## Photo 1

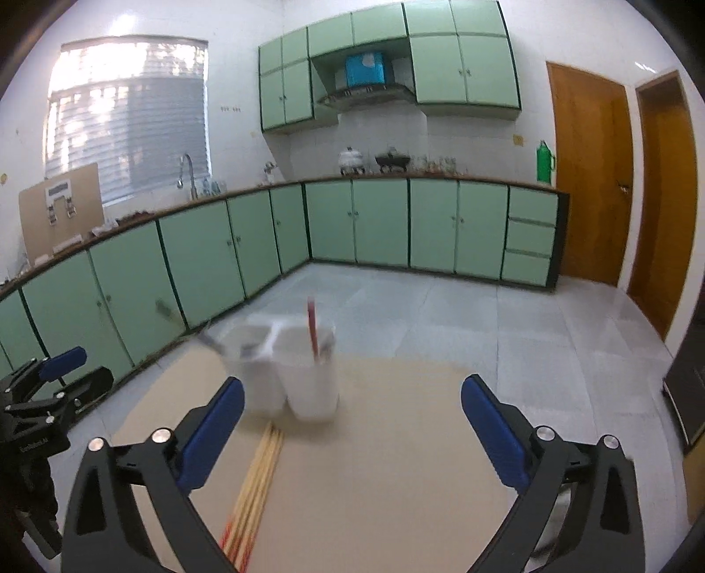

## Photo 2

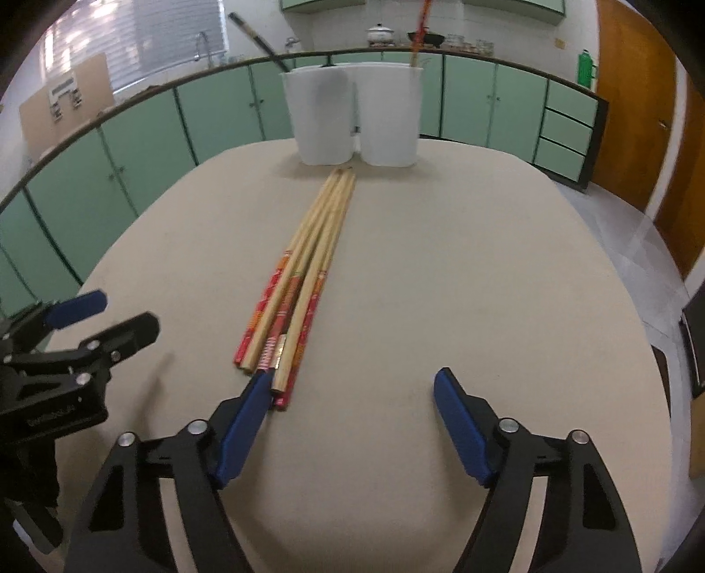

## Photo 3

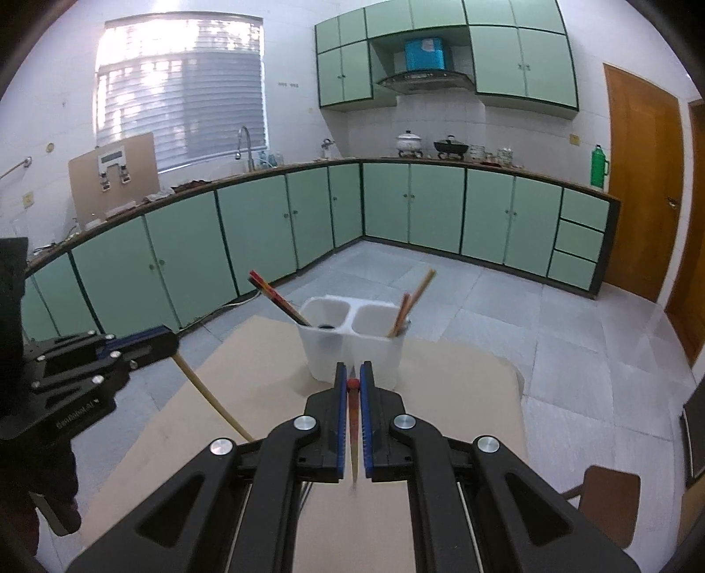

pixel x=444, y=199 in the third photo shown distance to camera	1.9 m
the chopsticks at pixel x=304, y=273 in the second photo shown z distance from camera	0.2 m
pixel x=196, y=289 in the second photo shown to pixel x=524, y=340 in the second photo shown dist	0.2 m
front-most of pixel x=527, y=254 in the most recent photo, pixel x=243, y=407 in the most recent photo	pixel x=243, y=407 in the most recent photo
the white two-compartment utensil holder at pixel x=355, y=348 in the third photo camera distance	0.4 m
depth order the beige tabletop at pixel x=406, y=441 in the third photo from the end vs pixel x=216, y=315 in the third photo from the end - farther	pixel x=216, y=315 in the third photo from the end
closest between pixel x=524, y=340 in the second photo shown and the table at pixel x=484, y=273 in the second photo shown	pixel x=524, y=340 in the second photo shown
